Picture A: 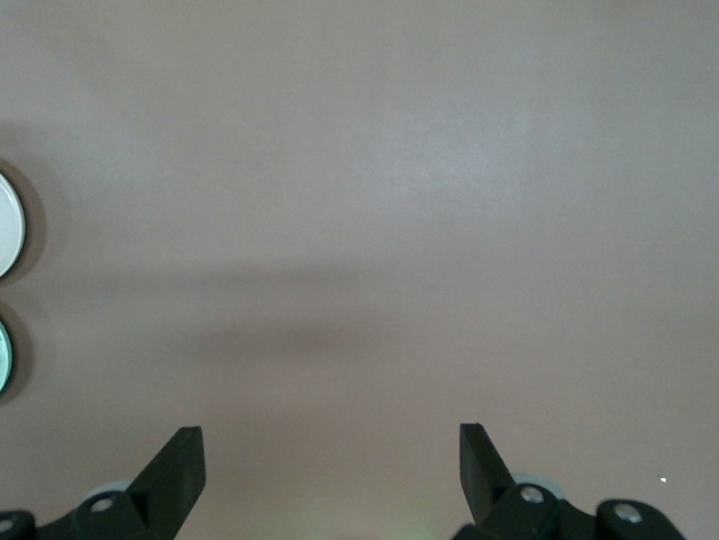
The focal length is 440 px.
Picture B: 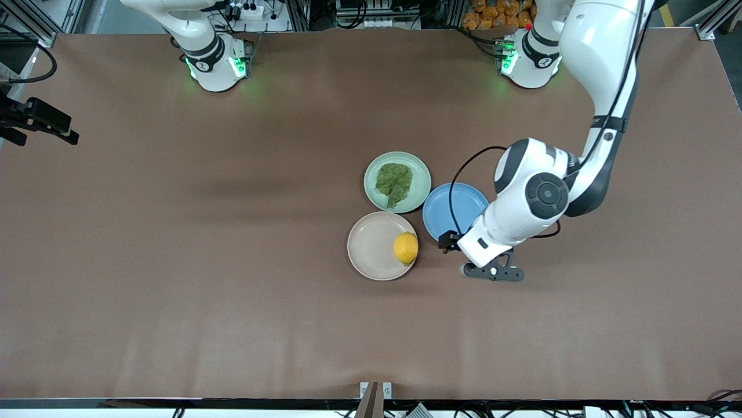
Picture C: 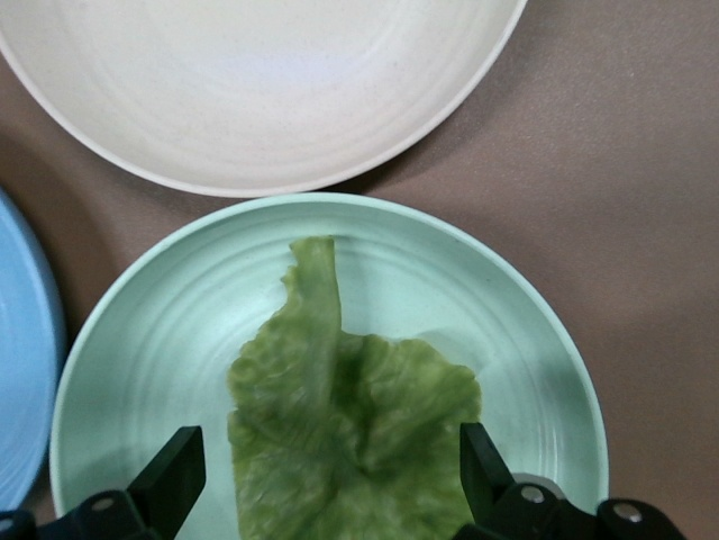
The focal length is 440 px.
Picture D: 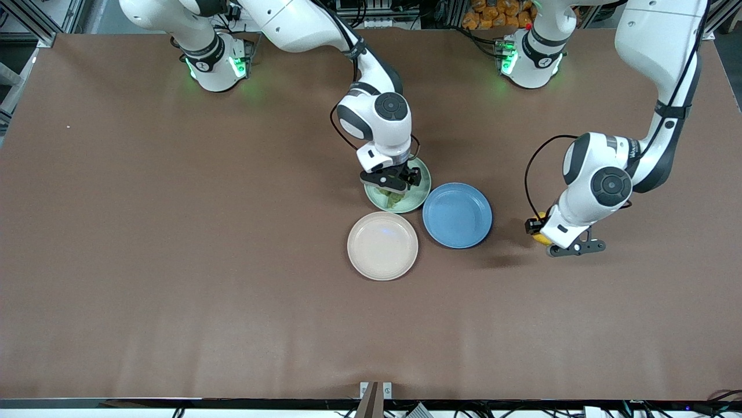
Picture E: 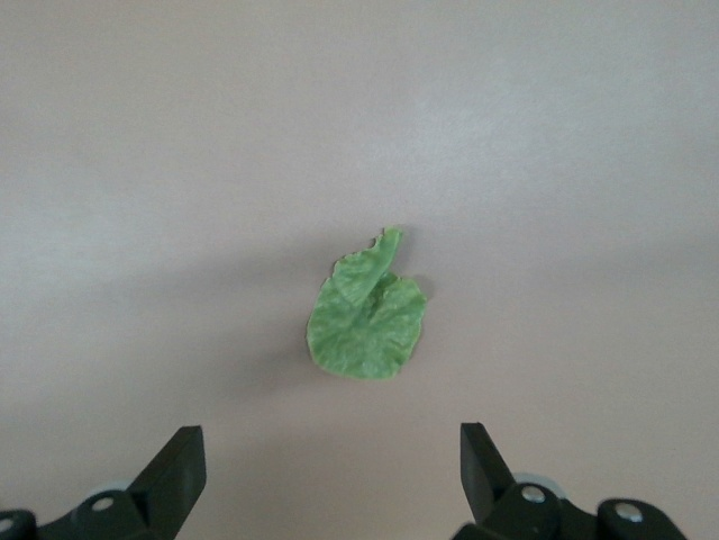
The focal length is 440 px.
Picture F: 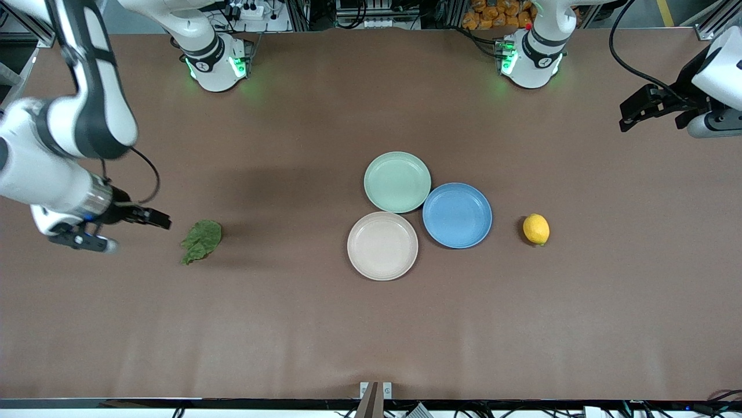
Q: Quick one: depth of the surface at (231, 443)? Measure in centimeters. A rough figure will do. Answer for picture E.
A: 43
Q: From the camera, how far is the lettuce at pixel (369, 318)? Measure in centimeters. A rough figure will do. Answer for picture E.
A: 40
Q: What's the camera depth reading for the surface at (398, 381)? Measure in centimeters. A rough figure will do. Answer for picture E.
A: 41
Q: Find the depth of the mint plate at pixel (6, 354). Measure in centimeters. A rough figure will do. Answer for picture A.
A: 63
